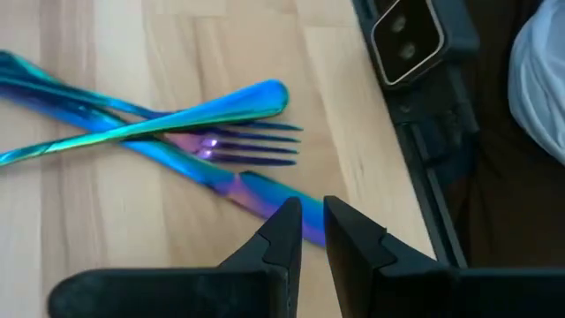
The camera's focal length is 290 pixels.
claw alignment to the fork at <28, 80> - left by 12.5 centimetres; up by 4.6 centimetres
fingers to the fork at <28, 80> forward along the gripper's pointing direction - 3.5 centimetres
